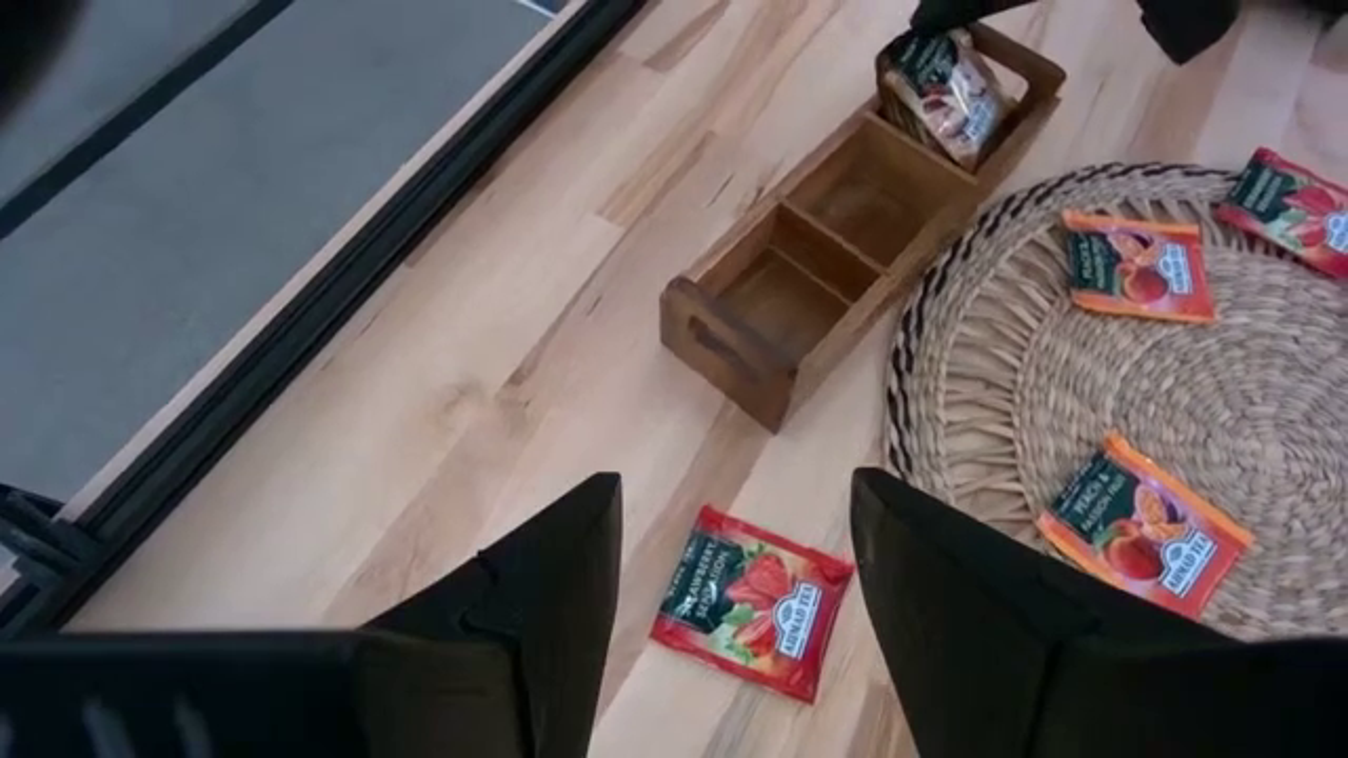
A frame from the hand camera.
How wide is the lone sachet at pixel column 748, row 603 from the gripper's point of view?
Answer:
~7.4 cm.
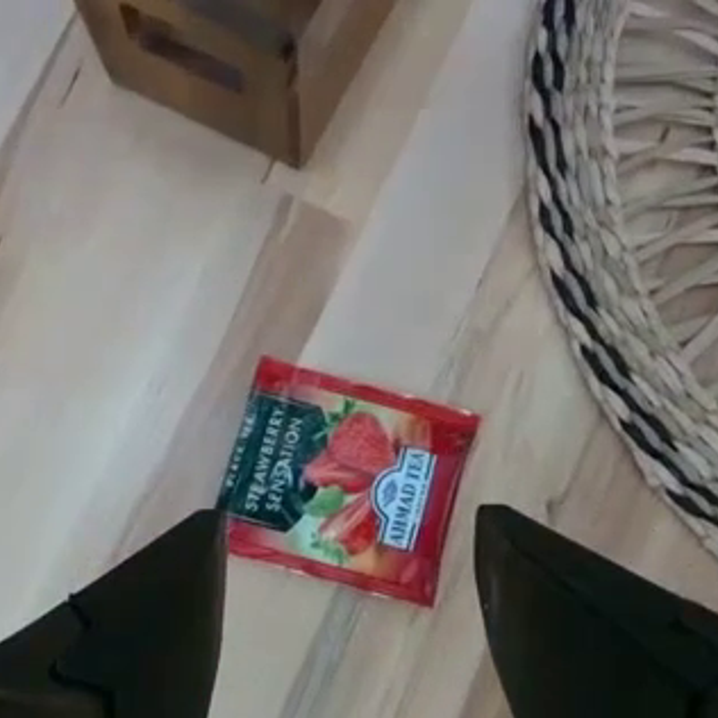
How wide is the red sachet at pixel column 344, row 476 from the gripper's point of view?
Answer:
~7.4 cm.
